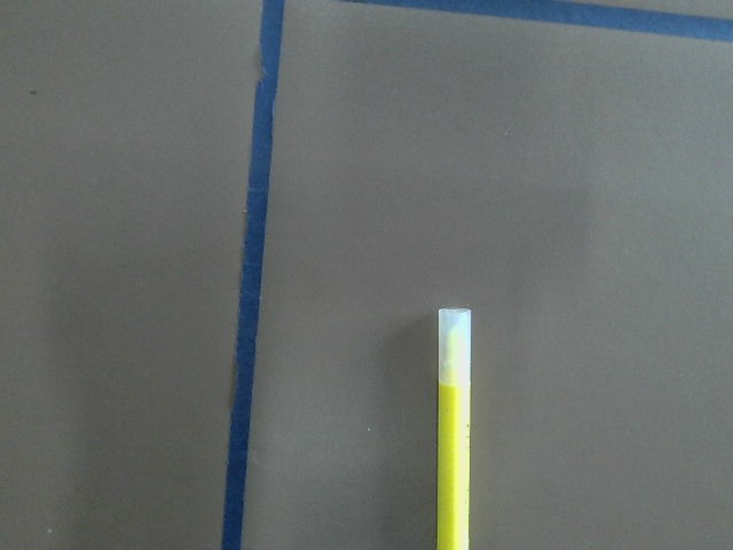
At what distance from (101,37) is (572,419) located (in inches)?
11.61

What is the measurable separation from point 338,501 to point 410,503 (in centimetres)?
3.7

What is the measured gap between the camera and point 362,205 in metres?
0.257

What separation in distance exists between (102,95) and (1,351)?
135mm

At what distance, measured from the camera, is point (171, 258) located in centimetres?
25.8

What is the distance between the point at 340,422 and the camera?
26.6 centimetres

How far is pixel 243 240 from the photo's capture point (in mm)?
258

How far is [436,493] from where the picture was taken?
0.886 feet

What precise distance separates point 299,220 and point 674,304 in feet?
0.625

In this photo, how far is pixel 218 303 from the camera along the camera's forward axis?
26.0 cm

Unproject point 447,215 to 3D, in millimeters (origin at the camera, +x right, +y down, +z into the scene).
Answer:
(39, -28, 258)

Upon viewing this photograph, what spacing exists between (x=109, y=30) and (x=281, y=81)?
84mm

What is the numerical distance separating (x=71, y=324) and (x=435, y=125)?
0.203 meters

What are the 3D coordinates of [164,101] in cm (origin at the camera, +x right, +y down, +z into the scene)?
(-9.7, -8.2, 25.1)

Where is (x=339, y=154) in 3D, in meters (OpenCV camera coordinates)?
(-0.014, -0.057, 0.255)

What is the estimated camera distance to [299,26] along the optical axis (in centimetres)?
24.9

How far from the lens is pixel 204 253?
0.258 meters

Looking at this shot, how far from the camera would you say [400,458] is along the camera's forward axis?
268 mm
